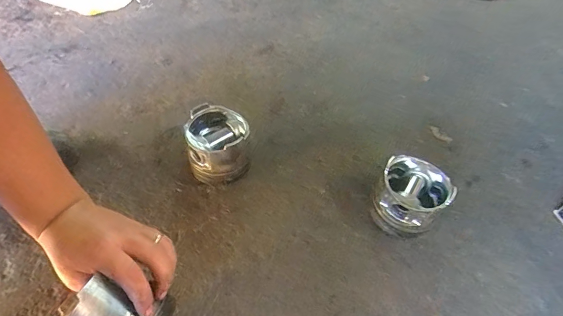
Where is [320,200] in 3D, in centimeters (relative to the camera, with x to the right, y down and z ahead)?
(6.0, 6.6, 56.4)

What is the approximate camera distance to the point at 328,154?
63.2 cm

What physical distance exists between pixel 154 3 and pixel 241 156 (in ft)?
1.946

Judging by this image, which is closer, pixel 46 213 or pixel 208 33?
pixel 46 213

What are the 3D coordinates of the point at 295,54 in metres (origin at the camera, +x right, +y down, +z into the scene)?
(0.030, -0.226, 0.803)

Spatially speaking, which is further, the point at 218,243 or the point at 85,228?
the point at 218,243

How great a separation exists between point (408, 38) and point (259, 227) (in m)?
0.684

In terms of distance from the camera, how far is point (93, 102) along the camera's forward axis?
66.0 centimetres

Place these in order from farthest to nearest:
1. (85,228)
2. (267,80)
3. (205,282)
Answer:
(267,80), (205,282), (85,228)

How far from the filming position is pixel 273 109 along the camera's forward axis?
27.18 inches

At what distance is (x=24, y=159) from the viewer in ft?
1.101

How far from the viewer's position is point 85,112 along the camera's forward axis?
641mm

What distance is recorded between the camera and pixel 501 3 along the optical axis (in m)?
1.035

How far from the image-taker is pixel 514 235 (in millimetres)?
557

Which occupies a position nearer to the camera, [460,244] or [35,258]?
[35,258]

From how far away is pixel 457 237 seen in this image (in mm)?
543

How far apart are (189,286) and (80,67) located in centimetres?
50.5

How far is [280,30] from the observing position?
0.857 m

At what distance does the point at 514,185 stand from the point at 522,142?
0.113m

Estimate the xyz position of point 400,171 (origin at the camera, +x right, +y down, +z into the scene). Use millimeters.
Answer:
(176, 20, 543)

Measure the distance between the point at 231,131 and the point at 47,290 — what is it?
1.011 ft

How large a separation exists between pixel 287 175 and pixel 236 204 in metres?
0.098

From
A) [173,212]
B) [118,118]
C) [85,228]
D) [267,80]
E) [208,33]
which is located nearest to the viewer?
[85,228]
